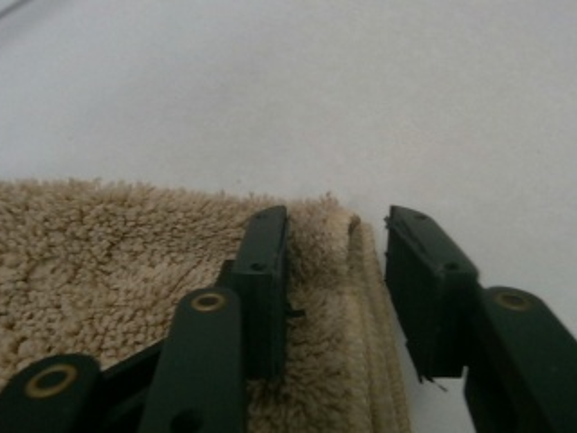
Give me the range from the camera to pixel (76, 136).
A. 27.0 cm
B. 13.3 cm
B.
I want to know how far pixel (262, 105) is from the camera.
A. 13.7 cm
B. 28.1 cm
A.
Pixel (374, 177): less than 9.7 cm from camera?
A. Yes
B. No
B.
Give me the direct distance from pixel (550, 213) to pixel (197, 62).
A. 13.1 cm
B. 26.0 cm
A.
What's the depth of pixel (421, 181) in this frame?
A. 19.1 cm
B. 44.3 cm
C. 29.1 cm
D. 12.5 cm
D.
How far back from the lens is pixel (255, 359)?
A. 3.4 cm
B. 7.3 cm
B.
